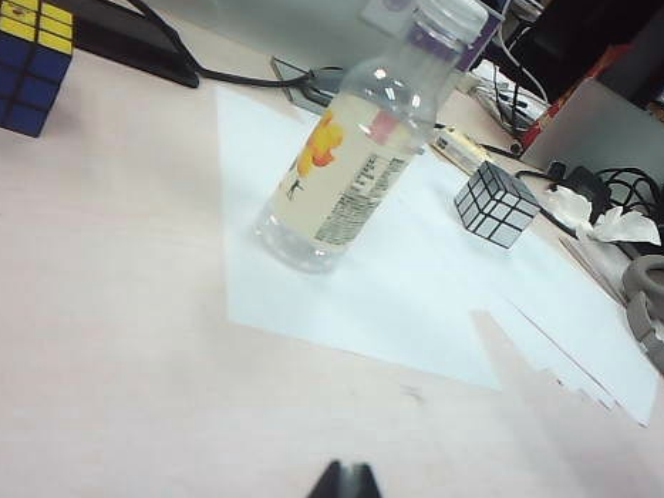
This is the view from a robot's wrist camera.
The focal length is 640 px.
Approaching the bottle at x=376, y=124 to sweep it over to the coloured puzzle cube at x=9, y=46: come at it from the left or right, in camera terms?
right
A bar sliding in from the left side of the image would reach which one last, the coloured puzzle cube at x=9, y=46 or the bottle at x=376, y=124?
the bottle
